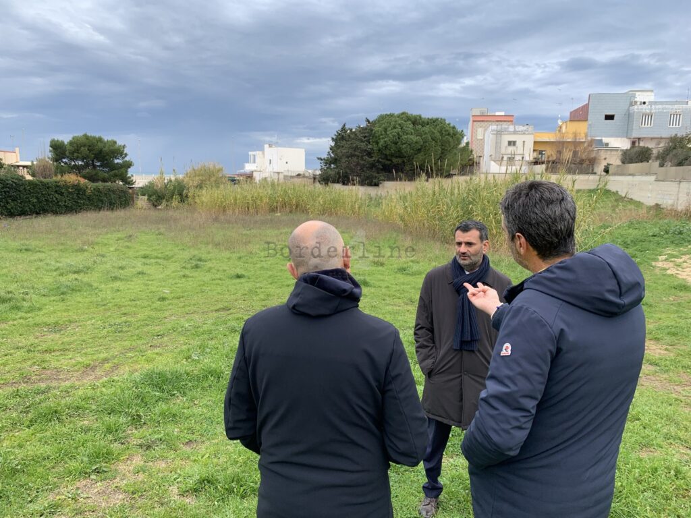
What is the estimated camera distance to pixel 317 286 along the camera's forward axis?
4.50 ft

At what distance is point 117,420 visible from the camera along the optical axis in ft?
11.1

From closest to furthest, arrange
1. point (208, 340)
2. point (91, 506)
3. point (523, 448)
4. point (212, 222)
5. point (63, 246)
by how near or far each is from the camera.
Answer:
1. point (523, 448)
2. point (91, 506)
3. point (208, 340)
4. point (63, 246)
5. point (212, 222)

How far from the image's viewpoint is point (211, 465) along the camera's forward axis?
289cm

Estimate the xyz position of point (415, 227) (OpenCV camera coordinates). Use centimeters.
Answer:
(208, -93, 1282)

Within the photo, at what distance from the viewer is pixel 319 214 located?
1764cm

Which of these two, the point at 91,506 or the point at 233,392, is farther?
the point at 91,506

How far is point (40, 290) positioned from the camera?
7.20 meters

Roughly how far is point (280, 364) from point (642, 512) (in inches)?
97.3

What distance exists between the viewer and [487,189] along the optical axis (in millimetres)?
10406

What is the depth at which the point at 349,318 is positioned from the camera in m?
1.37

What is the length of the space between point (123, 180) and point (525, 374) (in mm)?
36427

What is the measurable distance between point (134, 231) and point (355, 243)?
754 centimetres

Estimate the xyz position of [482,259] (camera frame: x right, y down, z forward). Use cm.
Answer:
(85, 0, 268)

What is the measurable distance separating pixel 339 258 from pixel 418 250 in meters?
9.62

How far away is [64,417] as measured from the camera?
3.42m

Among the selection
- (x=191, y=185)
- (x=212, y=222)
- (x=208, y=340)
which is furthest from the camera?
(x=191, y=185)

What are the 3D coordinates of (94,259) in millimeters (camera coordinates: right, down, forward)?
(-5658, 8, 9703)

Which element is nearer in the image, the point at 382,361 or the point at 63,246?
the point at 382,361

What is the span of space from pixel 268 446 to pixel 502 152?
43121 mm

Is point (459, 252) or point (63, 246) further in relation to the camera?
point (63, 246)

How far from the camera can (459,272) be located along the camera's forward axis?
263 centimetres

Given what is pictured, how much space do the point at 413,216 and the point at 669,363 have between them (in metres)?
8.35
